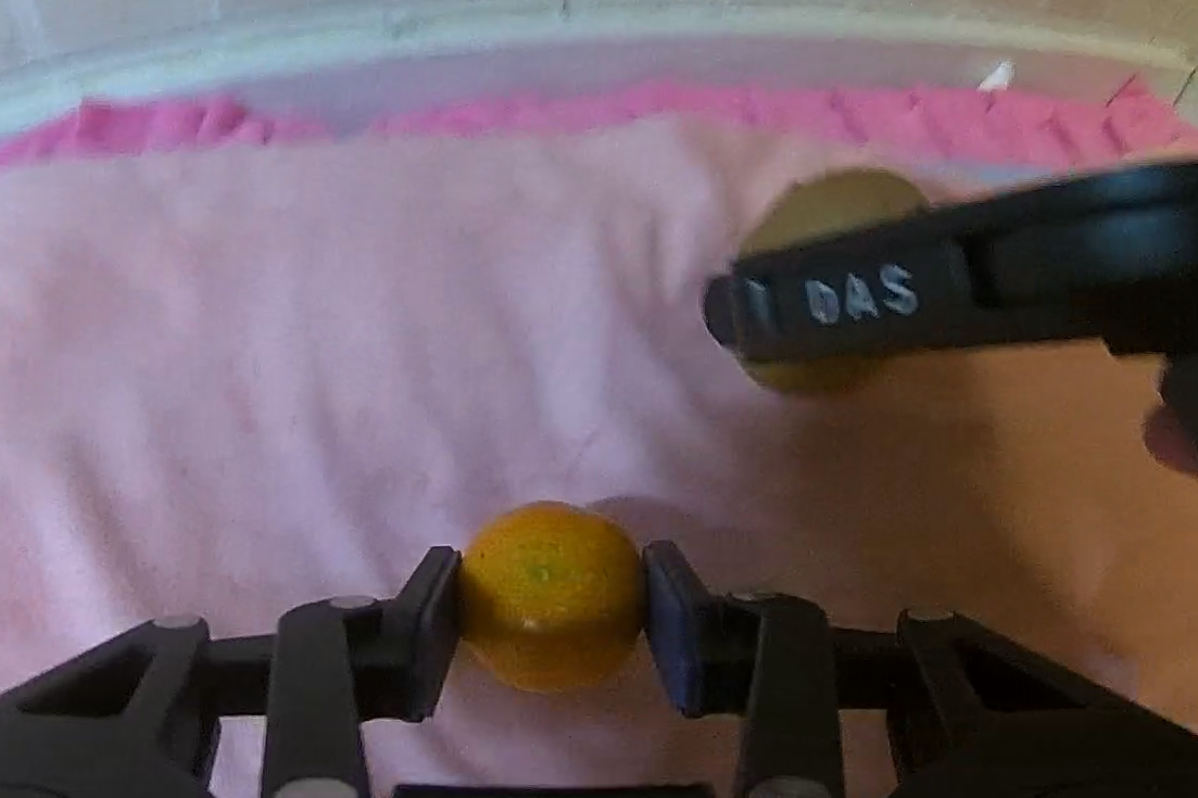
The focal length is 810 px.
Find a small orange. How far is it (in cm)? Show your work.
Position in the image: (550, 583)
Edges: (551, 502), (551, 692)
Apparent span = 692 − 502 = 190 px
Real span ≈ 3.4 cm
Depth = focal length × real span / apparent span = 810 × 3.4 / 190 = 14.5 cm
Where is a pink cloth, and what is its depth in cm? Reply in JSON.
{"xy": [55, 406], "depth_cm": 19.5}
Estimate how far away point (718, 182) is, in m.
0.276
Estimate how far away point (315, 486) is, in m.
0.204
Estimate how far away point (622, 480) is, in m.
0.215
